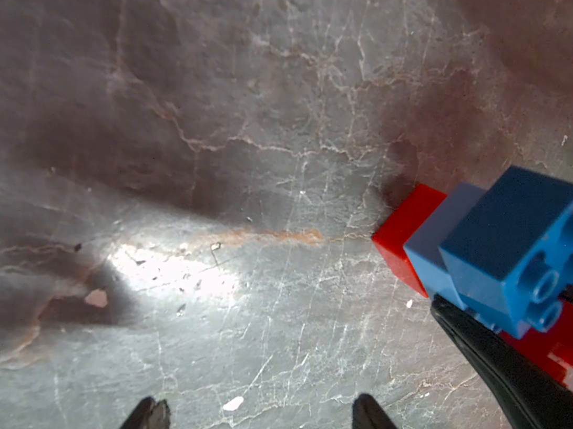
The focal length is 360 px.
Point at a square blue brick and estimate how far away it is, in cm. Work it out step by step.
Location: (514, 251)
Edges: (475, 204), (567, 284)
Size in the image = √((567 − 475)² + (284 − 204)²) = 122 px
Actual size ≈ 3.3 cm
Depth = focal length × actual size / size in the image = 360 × 3.3 / 122 = 9.7 cm
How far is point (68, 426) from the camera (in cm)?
11.7
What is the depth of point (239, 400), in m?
0.15
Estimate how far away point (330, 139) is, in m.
0.12
